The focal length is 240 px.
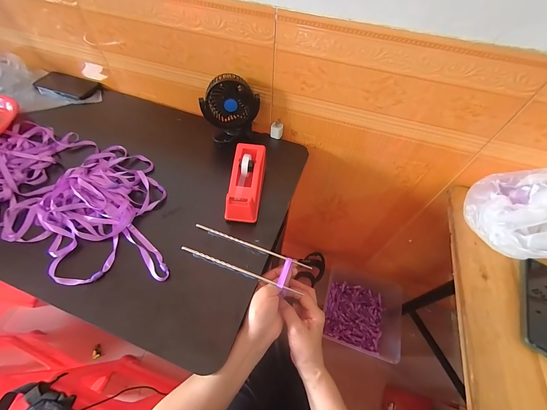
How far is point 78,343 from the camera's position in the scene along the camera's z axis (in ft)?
3.61

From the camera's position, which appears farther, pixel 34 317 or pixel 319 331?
pixel 34 317

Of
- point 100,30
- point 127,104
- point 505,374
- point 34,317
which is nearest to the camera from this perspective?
point 505,374

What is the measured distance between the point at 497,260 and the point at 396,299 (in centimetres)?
67.9

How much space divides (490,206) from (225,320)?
1.771ft

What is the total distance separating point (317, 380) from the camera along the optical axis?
36.3cm

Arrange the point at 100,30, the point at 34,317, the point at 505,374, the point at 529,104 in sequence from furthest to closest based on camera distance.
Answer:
the point at 34,317 > the point at 100,30 > the point at 529,104 > the point at 505,374

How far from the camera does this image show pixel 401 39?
0.40 metres

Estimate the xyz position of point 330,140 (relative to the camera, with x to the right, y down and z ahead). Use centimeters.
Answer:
(14.2, -15.9, 60.3)

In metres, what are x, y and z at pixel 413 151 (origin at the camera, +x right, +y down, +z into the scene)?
(0.320, -0.122, 0.553)

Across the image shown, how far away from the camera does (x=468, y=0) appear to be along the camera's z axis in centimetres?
34.6

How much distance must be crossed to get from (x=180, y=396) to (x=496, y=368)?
469mm

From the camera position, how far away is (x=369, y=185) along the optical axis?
0.68 metres

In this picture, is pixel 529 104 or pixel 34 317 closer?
pixel 529 104

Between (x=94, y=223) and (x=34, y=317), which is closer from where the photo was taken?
(x=94, y=223)

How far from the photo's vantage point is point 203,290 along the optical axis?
0.40 m

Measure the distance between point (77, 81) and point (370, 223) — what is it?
1108 mm

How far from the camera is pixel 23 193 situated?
490mm

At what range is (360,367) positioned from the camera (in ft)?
3.15

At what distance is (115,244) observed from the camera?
43.3 centimetres

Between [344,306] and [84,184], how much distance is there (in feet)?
3.38

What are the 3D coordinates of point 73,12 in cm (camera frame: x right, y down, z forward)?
(-47.4, -45.5, 57.5)

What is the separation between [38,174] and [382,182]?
0.81 m
